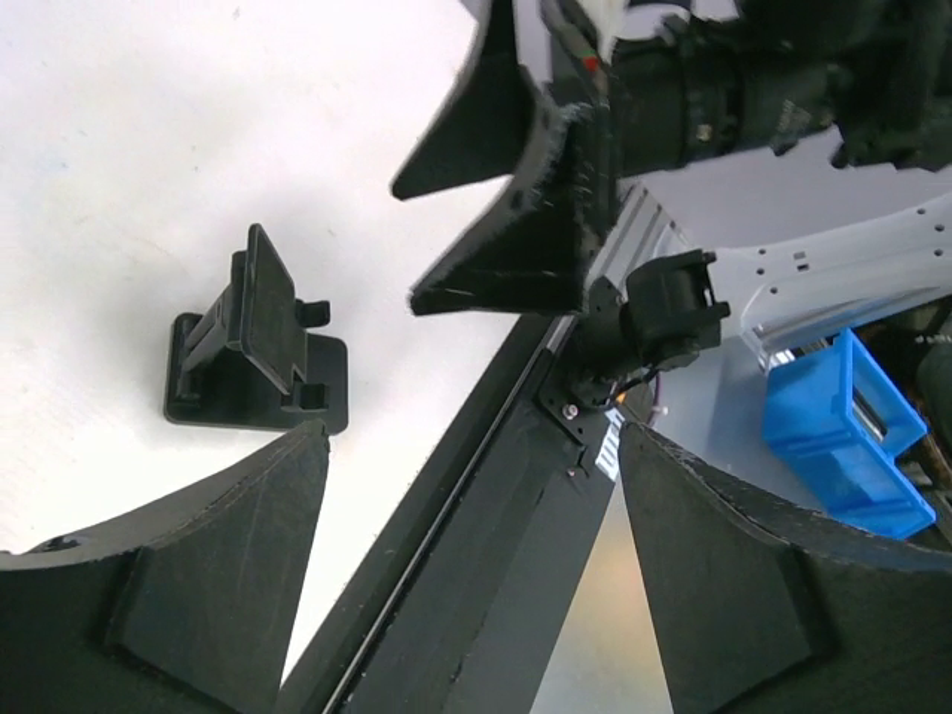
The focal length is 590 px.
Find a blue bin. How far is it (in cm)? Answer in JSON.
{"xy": [841, 439], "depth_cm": 67.2}
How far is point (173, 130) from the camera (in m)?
0.402
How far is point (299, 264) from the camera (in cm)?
42.7
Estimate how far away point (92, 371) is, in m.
0.325
